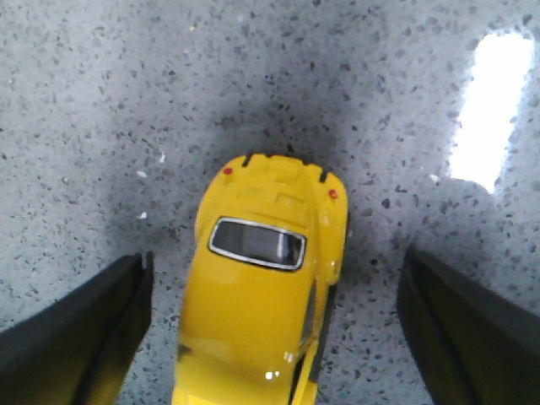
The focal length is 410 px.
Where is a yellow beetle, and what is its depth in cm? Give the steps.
Location: (271, 227)
Endpoints: (190, 274), (328, 296)
Size in pixels = sqrt((328 - 190)^2 + (296 - 274)^2) = 140 px
Actual size: about 4.0 cm
Distance = focal length * actual size / size in pixels = 410 * 4.0 / 140 = 11.7 cm
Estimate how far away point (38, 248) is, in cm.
16.9
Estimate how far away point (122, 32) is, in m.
0.143
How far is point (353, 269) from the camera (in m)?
0.138
